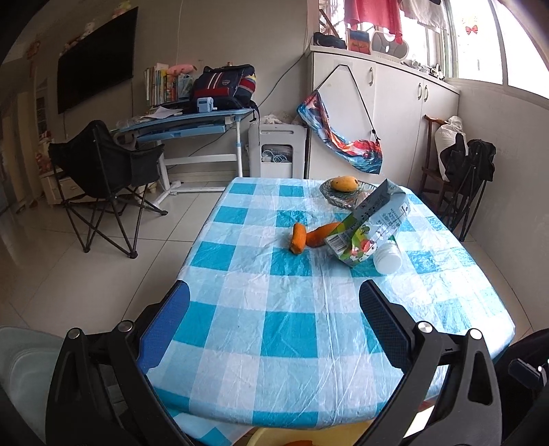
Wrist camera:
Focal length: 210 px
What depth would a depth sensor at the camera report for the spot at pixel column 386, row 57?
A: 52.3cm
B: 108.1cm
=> B: 108.1cm
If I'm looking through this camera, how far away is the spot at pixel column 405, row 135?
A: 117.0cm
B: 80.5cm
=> A: 117.0cm
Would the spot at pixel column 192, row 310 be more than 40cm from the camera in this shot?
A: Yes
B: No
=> B: No
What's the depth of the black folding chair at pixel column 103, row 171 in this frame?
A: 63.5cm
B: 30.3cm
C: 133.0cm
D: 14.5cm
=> A: 63.5cm
